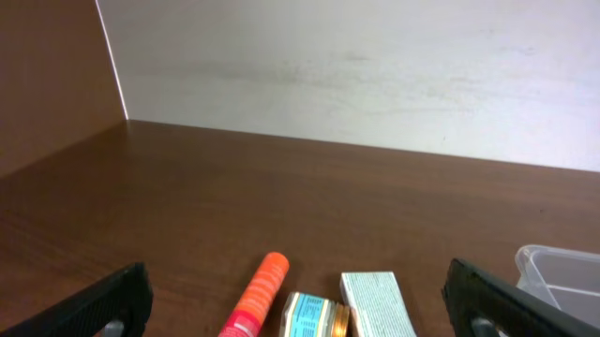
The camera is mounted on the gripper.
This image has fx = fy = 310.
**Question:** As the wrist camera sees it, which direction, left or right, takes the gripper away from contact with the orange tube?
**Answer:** Right

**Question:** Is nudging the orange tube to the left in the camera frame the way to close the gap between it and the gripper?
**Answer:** No

